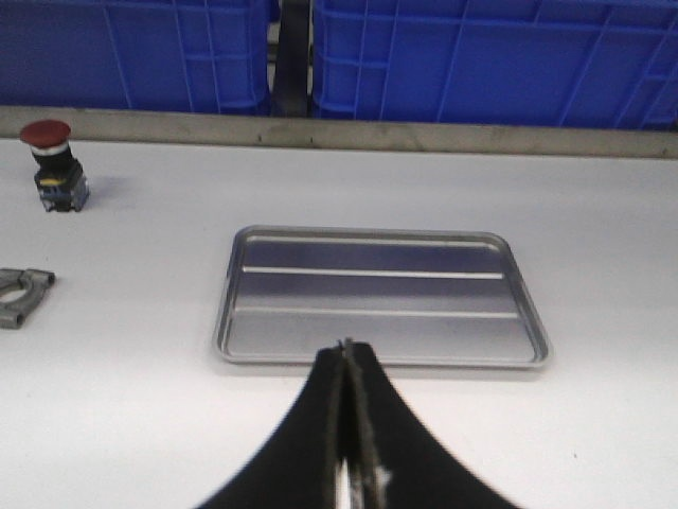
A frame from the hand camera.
**Question:** Need depth of point x=382, y=486 from the camera.
[1] 0.01 meters
[2] 0.02 meters
[3] 0.07 meters
[4] 0.04 meters
**Answer:** [3]

**Question:** quick q: point x=192, y=491 under 0.2 meters from the cam?
[1] No
[2] Yes
**Answer:** [1]

**Question:** What is the Euclidean distance between point x=192, y=491 and point x=382, y=486?
[1] 0.25 meters
[2] 0.52 meters
**Answer:** [1]

**Question:** Find the depth of point x=430, y=449.
[1] 0.64 meters
[2] 0.15 meters
[3] 0.31 meters
[4] 0.07 meters
**Answer:** [4]

**Question:** How far does point x=557, y=491 lie from the point of view of this shot?
[1] 0.29 meters
[2] 0.13 meters
**Answer:** [1]

**Question:** Find the distance between point x=71, y=66 and point x=528, y=302.
[1] 0.47 meters
[2] 0.21 meters
**Answer:** [1]

